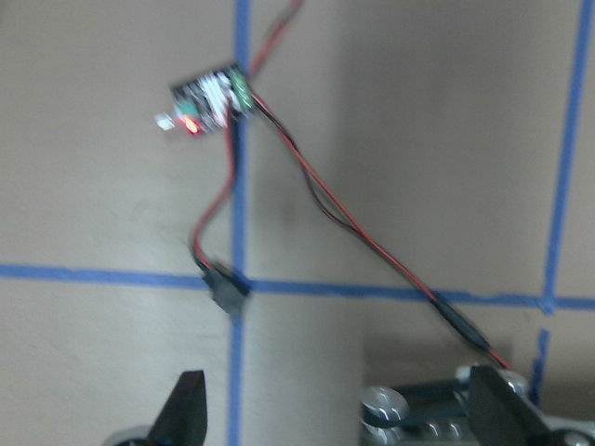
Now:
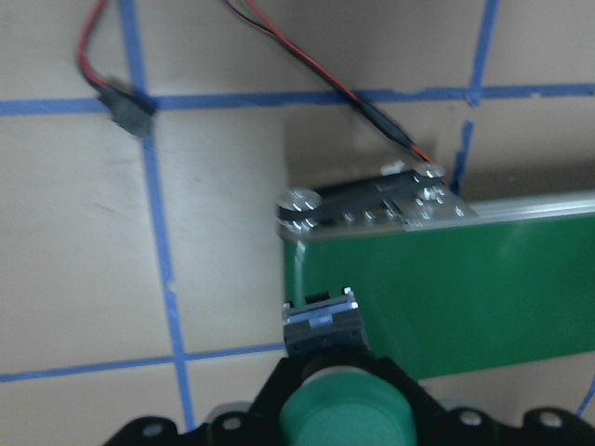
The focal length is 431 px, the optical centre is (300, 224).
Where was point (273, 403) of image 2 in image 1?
moved
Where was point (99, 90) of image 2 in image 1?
[204, 270]
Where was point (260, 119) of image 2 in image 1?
[343, 308]
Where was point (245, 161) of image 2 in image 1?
[323, 347]
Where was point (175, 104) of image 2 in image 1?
[268, 288]
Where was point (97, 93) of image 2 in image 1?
[202, 272]
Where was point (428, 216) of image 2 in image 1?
hidden
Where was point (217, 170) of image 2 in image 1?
[295, 353]
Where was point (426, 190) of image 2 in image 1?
hidden
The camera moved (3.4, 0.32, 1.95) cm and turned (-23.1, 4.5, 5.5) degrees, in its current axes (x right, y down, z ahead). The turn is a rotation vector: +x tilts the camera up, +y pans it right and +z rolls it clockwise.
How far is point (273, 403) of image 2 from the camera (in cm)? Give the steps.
In image 1: it moved, so can't triangulate
Depth by eye ≈ 12.4 cm
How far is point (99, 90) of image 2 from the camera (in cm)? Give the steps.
In image 1: (204, 270)
Lens distortion: small
Corrected for the turn = (204, 270) rotated by (23.1, -4.5, -5.5) degrees = (160, 103)
Disparity in x = 160 - 99 = 61 px
Pixels from centre = 160 - 300 = -140 px
Depth = (focal length * move right - pixels from centre * move ahead) / disparity = (431 * 3.4 - (-140) * 1.95) / 61 = (1465.4 - (-273)) / 61 = 1738.4 / 61 = 28.5 cm
